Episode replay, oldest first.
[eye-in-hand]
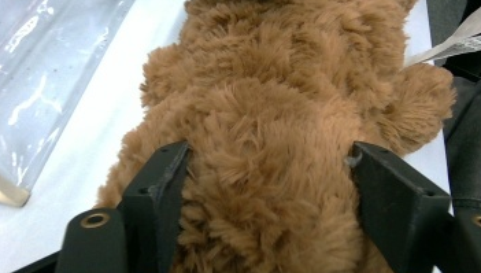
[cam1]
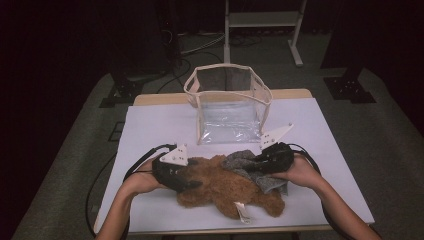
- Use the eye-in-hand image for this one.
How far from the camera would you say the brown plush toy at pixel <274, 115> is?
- 9.3 cm
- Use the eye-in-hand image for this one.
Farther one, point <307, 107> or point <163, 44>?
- point <163, 44>
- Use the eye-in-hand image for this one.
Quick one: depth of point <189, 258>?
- 8.4 cm
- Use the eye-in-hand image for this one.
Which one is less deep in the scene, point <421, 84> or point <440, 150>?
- point <421, 84>
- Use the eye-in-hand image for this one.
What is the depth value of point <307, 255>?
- 8.0 cm
